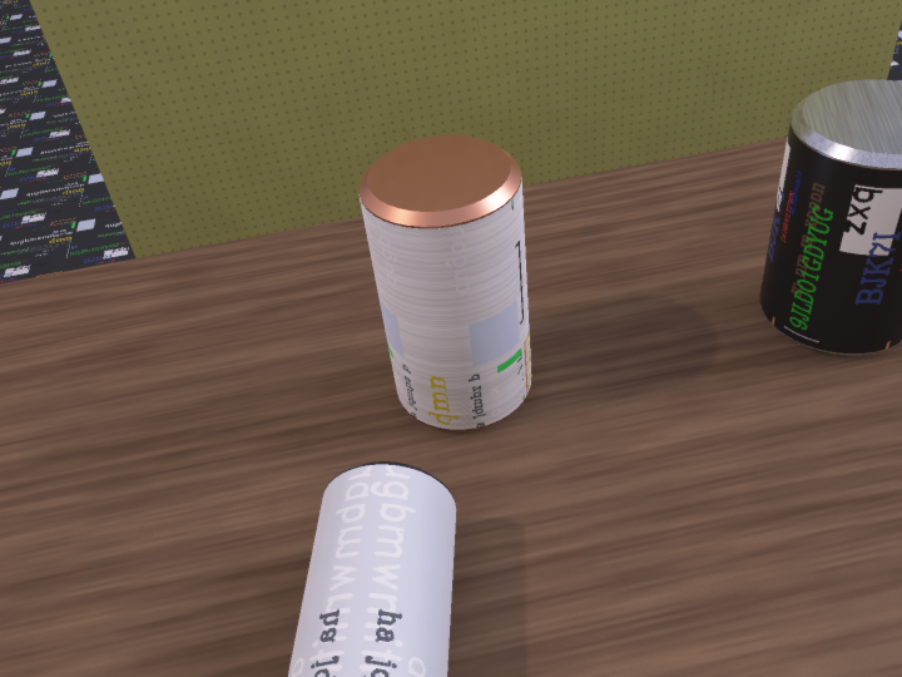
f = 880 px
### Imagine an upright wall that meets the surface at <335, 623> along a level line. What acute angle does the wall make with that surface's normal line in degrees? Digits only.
17

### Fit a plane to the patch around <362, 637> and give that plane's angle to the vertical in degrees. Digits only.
85

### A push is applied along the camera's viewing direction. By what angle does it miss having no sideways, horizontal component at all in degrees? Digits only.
49

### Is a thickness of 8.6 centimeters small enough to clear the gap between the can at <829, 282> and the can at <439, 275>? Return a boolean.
true

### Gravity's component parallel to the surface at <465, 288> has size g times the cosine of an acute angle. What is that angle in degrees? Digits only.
0

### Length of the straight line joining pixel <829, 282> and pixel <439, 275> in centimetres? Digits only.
18.3

